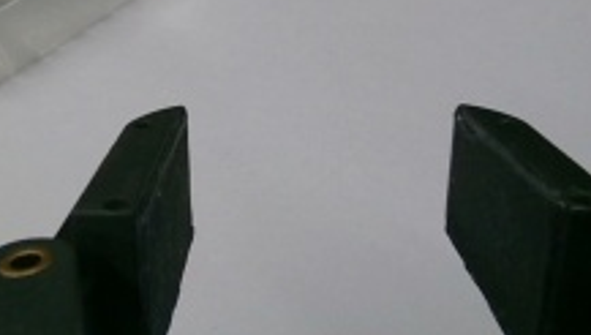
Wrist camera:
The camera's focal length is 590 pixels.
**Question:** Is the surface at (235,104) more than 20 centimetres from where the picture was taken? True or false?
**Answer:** true

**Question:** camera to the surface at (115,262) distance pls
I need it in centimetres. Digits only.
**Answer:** 7.1

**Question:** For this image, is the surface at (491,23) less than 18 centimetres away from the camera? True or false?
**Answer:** false

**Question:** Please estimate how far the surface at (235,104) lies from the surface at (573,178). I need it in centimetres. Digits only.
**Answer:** 28.7

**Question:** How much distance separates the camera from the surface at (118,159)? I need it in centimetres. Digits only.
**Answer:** 8.3

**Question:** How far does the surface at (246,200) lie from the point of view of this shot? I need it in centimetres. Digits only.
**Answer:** 30.4

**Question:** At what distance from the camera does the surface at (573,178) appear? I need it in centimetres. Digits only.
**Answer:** 7.6

